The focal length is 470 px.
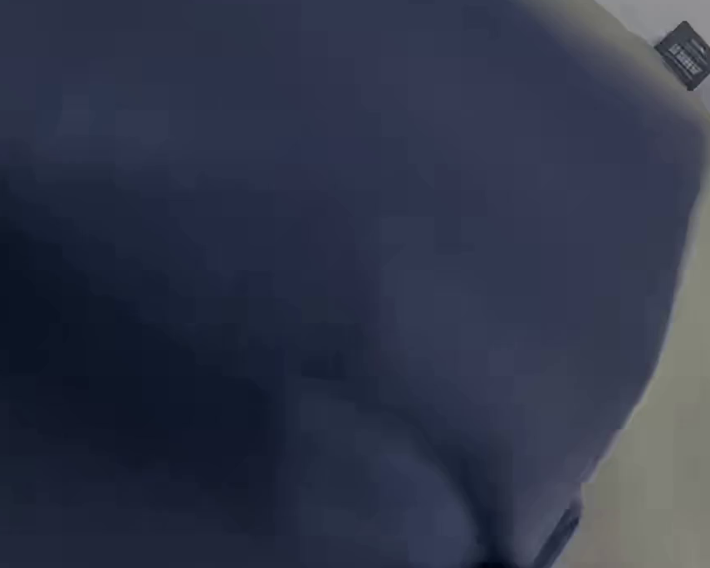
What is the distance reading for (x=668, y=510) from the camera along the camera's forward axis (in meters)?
0.199

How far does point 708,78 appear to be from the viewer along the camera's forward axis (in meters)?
0.924

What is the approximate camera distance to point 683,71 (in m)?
0.927

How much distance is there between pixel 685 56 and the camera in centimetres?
89.9
